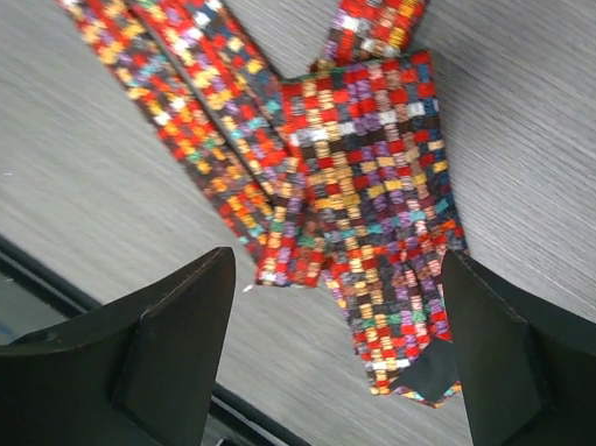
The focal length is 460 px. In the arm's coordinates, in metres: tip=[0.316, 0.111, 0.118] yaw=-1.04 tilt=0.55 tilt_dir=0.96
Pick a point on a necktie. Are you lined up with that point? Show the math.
Necktie: pixel (152, 20)
Spot straight below the gripper: (380, 182)
Offset right in the image ≈ -0.134 m
Offset up in the image ≈ 0.074 m
Image right, in the arm's axes = (cos(yaw), sin(yaw)) = (cos(-1.04), sin(-1.04)) = (0.506, -0.862)
Image up, in the arm's axes = (-sin(yaw), cos(yaw)) = (0.862, 0.506)
Move = offset right × image right + offset up × image up = -0.134 × (0.506, -0.862) + 0.074 × (0.862, 0.506) = (-0.004, 0.153) m
Goal = tip + move = (0.316, 0.111) + (-0.004, 0.153) = (0.312, 0.264) m
Length of the move = √((-0.004)² + 0.153²) = 0.153 m
Lined up (within 0.02 m)? 0.153 ≥ 0.02, so no
